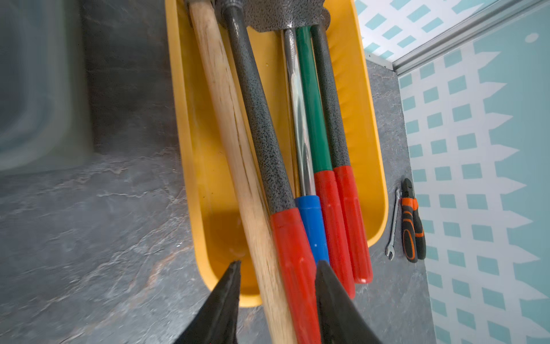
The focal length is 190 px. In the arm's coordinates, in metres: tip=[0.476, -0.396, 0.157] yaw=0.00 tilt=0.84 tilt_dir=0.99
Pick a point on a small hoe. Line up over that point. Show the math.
Small hoe: pixel (261, 134)
Going straight down, the gripper lands at: (211, 240)
Error right in the picture ~ 0.020 m
Error up in the picture ~ 0.094 m
Picture right, in the arm's axes = (cos(yaw), sin(yaw)) = (cos(0.00), sin(0.00)) = (1.000, 0.000)
Picture up, in the arm's axes = (-sin(yaw), cos(yaw)) = (0.000, 1.000)
Move = error right * picture right + error up * picture up = 0.020 * (1.000, 0.000) + 0.094 * (0.000, 1.000) = (0.020, 0.094) m
New position = tip + move = (0.476, -0.396) + (0.020, 0.094) = (0.496, -0.302) m
Distance to move = sqrt(0.020**2 + 0.094**2) = 0.096 m
Lined up before the move (within 0.02 m)? 0.096 >= 0.02, so no
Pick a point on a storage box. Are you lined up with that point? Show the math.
Storage box: pixel (208, 178)
Going straight down, the gripper lands at: (211, 240)
Error right in the picture ~ -0.009 m
Error up in the picture ~ 0.063 m
Picture right, in the arm's axes = (cos(yaw), sin(yaw)) = (cos(0.00), sin(0.00)) = (1.000, 0.000)
Picture up, in the arm's axes = (-sin(yaw), cos(yaw)) = (0.000, 1.000)
Move = error right * picture right + error up * picture up = -0.009 * (1.000, 0.000) + 0.063 * (0.000, 1.000) = (-0.009, 0.063) m
New position = tip + move = (0.476, -0.396) + (-0.009, 0.063) = (0.467, -0.333) m
Distance to move = sqrt((-0.009)**2 + 0.063**2) = 0.064 m
Lined up (within 0.02 m)? 0.064 >= 0.02, so no
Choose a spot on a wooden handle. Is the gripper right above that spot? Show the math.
Wooden handle: pixel (228, 119)
Going straight down, the gripper lands at: (211, 240)
Error right in the picture ~ -0.006 m, ignoring height (the point only appears right of the landing spot because of the viewpoint)
Error up in the picture ~ 0.106 m
Picture right, in the arm's axes = (cos(yaw), sin(yaw)) = (cos(0.00), sin(0.00)) = (1.000, 0.000)
Picture up, in the arm's axes = (-sin(yaw), cos(yaw)) = (0.000, 1.000)
Move = error right * picture right + error up * picture up = -0.006 * (1.000, 0.000) + 0.106 * (0.000, 1.000) = (-0.006, 0.106) m
New position = tip + move = (0.476, -0.396) + (-0.006, 0.106) = (0.470, -0.290) m
Distance to move = sqrt((-0.006)**2 + 0.106**2) = 0.106 m
Lined up (within 0.02 m)? 0.106 >= 0.02, so no
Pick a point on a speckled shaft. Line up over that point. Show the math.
Speckled shaft: pixel (330, 119)
Going straight down, the gripper lands at: (211, 240)
Error right in the picture ~ 0.122 m
Error up in the picture ~ 0.135 m
Picture right, in the arm's axes = (cos(yaw), sin(yaw)) = (cos(0.00), sin(0.00)) = (1.000, 0.000)
Picture up, in the arm's axes = (-sin(yaw), cos(yaw)) = (0.000, 1.000)
Move = error right * picture right + error up * picture up = 0.122 * (1.000, 0.000) + 0.135 * (0.000, 1.000) = (0.122, 0.135) m
New position = tip + move = (0.476, -0.396) + (0.122, 0.135) = (0.598, -0.261) m
Distance to move = sqrt(0.122**2 + 0.135**2) = 0.182 m
Lined up before the move (within 0.02 m)? 0.182 >= 0.02, so no
